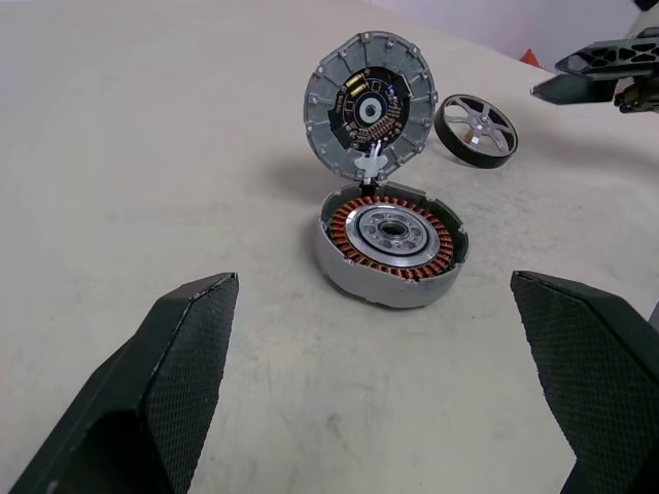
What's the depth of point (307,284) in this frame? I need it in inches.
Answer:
8.9 inches
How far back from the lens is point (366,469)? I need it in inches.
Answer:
6.5 inches
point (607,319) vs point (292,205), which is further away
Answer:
Point (292,205)
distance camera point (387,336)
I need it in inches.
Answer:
8.4 inches
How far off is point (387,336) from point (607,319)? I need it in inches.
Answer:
5.8 inches
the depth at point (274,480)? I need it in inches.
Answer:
6.1 inches
